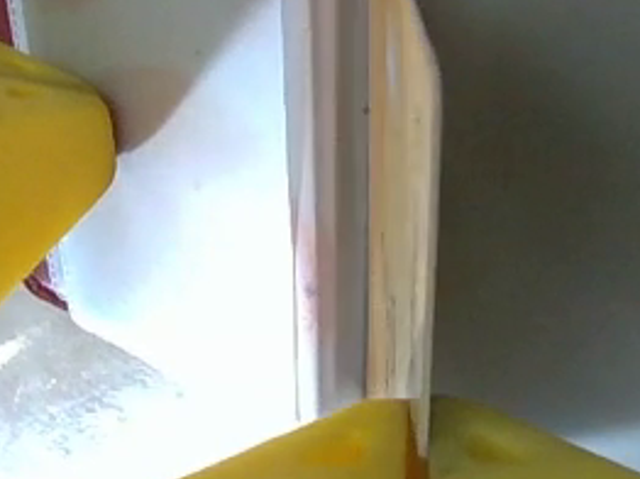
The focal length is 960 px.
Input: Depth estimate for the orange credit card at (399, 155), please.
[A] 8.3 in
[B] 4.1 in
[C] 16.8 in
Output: [B] 4.1 in
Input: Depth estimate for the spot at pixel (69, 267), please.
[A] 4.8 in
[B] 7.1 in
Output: [B] 7.1 in
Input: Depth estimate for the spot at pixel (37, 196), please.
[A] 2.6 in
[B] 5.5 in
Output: [B] 5.5 in
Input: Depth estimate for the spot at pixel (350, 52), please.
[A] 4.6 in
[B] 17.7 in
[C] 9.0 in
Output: [A] 4.6 in
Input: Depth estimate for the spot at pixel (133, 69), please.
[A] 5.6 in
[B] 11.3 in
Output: [A] 5.6 in
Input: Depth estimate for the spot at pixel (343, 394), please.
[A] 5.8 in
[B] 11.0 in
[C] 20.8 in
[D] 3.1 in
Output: [A] 5.8 in
